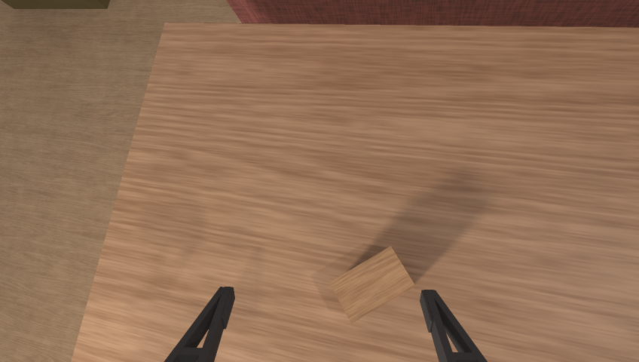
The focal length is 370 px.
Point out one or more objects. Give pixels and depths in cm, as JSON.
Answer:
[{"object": "block", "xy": [371, 284], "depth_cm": 38.3}]

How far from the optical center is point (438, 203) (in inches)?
17.58

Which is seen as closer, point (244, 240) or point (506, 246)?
point (506, 246)

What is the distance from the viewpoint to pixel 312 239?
0.472 meters

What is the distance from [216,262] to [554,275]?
401 mm

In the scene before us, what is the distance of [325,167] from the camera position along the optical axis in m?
0.489

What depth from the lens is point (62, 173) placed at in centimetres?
170.6

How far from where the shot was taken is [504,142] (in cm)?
44.4

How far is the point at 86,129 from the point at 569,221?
6.294ft

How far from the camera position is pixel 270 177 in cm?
50.4

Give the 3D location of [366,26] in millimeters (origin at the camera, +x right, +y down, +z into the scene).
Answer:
(66, -217, 522)

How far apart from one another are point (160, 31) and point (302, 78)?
5.061 feet

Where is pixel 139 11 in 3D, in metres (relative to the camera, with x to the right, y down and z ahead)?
(-0.883, -0.828, 1.821)

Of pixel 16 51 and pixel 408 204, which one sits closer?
pixel 408 204

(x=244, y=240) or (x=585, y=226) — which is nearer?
(x=585, y=226)

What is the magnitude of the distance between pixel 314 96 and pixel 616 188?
1.216 ft

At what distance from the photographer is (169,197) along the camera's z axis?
0.532 metres

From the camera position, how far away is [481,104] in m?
0.461
